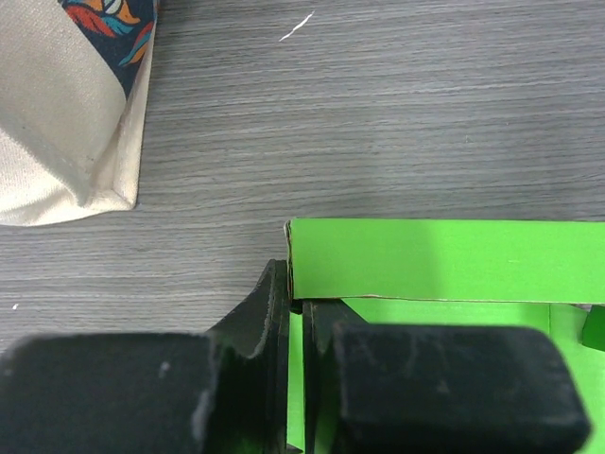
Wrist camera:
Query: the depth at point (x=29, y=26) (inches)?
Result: 4.8 in
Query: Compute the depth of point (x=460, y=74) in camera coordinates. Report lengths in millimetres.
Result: 197 mm
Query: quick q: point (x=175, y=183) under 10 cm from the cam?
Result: no
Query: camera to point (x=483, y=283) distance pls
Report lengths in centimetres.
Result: 10.0 cm
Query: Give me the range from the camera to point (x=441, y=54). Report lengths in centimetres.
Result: 19.9 cm
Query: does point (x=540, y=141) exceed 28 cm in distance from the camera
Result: no
